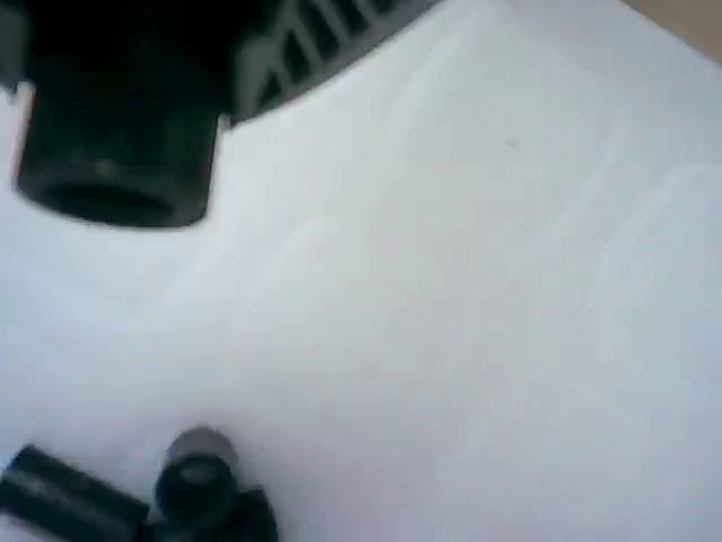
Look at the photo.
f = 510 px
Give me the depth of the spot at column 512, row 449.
Its depth is about 29.5 cm.
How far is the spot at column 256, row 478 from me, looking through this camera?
Around 28.0 cm.
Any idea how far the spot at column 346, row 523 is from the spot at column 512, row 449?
I'd say 10.2 cm.
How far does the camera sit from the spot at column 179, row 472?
That's 25.9 cm.
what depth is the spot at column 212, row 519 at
I'd say 25.8 cm.
